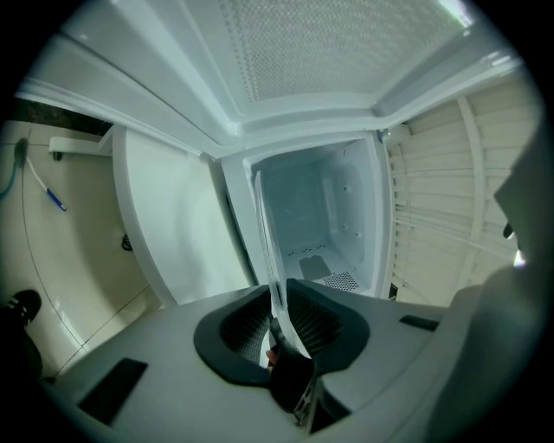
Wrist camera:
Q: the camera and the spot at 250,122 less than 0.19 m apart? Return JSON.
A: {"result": true}
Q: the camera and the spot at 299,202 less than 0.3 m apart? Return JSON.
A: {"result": false}
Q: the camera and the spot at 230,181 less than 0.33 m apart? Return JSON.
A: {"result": true}
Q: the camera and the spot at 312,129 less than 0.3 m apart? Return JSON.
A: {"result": true}
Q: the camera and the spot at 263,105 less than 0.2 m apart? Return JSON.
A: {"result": true}
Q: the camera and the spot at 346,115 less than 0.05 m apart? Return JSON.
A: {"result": false}
